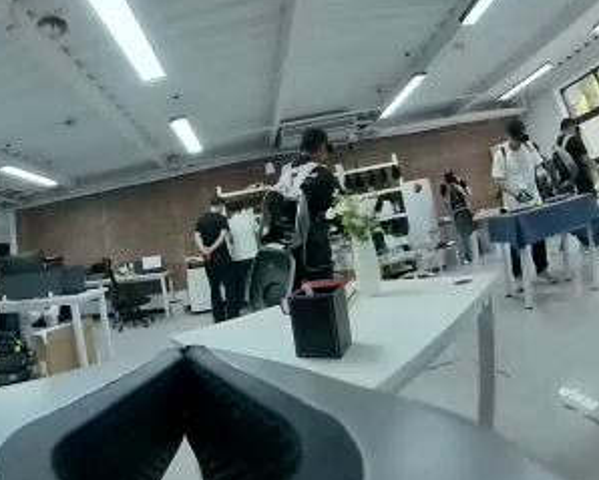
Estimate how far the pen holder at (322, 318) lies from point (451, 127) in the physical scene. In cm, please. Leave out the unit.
619
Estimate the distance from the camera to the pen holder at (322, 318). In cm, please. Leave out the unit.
58
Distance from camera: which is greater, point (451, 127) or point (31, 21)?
point (451, 127)
